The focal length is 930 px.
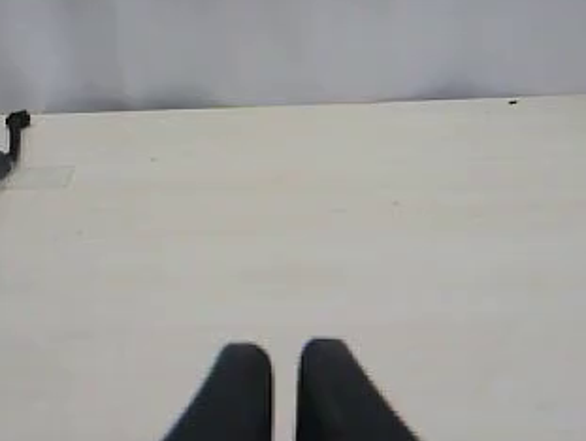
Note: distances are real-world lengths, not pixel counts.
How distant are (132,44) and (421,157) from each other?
24.6 centimetres

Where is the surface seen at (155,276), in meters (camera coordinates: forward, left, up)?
(0.530, 0.079, -0.032)

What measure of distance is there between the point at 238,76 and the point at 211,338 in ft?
1.030

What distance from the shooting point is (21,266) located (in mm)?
542

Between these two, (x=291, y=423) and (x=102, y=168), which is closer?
(x=291, y=423)

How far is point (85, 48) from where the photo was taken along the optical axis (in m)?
0.724

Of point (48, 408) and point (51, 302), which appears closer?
point (48, 408)

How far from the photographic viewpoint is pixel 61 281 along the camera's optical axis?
20.74 inches

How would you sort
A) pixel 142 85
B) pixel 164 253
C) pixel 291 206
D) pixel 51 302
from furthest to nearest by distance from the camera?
pixel 142 85
pixel 291 206
pixel 164 253
pixel 51 302

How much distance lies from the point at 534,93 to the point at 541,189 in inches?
6.55

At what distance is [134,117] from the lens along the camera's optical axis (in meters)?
0.732

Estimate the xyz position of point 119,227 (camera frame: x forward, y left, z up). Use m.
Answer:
(0.580, 0.109, -0.004)

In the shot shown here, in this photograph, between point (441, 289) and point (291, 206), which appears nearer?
point (441, 289)

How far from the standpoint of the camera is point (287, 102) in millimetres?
750

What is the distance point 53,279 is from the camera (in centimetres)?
52.9

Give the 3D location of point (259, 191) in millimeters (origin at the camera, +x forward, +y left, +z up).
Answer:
(615, 23, 19)

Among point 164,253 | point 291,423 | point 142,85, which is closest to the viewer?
point 291,423

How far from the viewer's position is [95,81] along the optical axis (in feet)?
2.424

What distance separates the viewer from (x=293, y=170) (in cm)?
64.1

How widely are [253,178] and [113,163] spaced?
106mm

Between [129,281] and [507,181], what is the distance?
0.260 meters

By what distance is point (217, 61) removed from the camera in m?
0.732

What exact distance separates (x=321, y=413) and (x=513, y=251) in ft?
1.521
